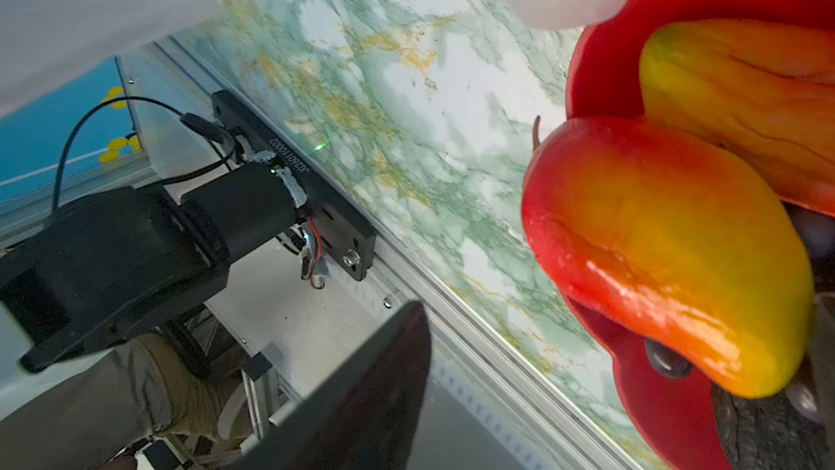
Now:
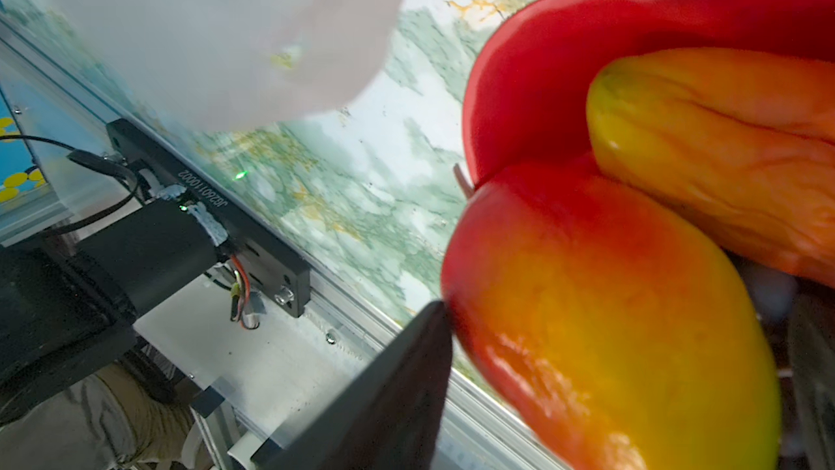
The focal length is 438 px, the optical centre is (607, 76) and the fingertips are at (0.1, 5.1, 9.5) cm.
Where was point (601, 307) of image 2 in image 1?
[674, 205]
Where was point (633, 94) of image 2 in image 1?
[683, 47]
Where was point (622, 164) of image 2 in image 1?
[673, 104]
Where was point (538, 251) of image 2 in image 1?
[614, 171]
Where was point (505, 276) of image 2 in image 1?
[590, 192]
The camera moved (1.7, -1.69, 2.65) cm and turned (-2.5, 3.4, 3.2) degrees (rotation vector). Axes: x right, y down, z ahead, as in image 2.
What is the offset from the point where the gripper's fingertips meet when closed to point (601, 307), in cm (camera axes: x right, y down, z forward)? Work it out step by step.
Match in image 1: (674, 205)
Lens distortion: small
With the camera's turn undone = (674, 205) rotated by (2.5, -3.4, -3.2) degrees = (653, 180)
Shift in y = 180 − 307 = -127 px
Pixels from centre = 180 − 76 = 104 px
Depth = (focal length × move down − pixels from centre × move ahead) ÷ shift = (438 × (-1.69) − 104 × 2.65) ÷ (-127) = (-740.22 − 275.6) ÷ (-127) = -1015.82 ÷ (-127) = 8.0 cm
Right of the camera ≈ -0.1 cm
Down from the camera ≈ 4.0 cm
Offset = (right, down, depth) − fingertips = (-0.1, 4.0, 8.0) − (0.1, 5.1, 9.5) = (-0.2, -1.1, -1.5) cm
Would the fingertips close on that exact spot? maybe
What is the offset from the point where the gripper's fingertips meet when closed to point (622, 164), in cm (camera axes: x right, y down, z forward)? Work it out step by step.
Match in image 1: (673, 104)
Lens distortion: small
With the camera's turn undone = (673, 104) rotated by (2.5, -3.4, -3.2) degrees = (647, 82)
Shift in y = 82 − 164 = -82 px
Pixels from centre = 82 − 76 = 6 px
Depth = (focal length × move down − pixels from centre × move ahead) ÷ shift = (438 × (-1.69) − 6 × 2.65) ÷ (-82) = (-740.22 − 15.9) ÷ (-82) = -756.12 ÷ (-82) = 9.2 cm
Right of the camera ≈ 0.3 cm
Down from the camera ≈ 1.7 cm
Offset = (right, down, depth) − fingertips = (0.3, 1.7, 9.2) − (0.1, 5.1, 9.5) = (0.2, -3.4, -0.3) cm
Would the fingertips close on that exact spot? no
